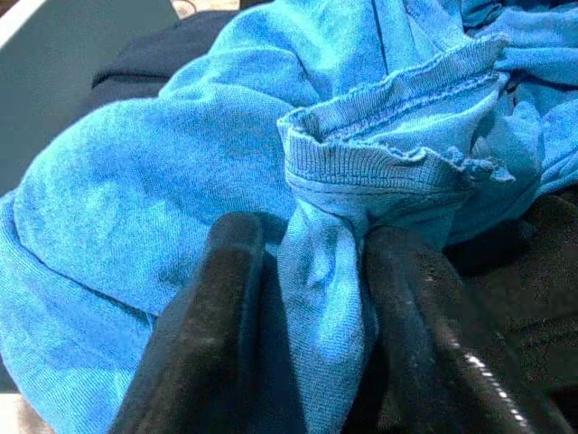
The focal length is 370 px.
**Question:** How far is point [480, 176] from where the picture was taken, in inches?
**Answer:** From the lens, point [480, 176] is about 3.7 in away.

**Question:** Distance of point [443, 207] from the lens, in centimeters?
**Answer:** Seen from the camera, point [443, 207] lies at a depth of 9.7 cm.

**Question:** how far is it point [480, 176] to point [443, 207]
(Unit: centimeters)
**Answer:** A string stretched from point [480, 176] to point [443, 207] would measure 1.2 cm.

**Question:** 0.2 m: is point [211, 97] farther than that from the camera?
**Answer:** no

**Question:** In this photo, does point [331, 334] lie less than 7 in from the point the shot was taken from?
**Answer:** yes

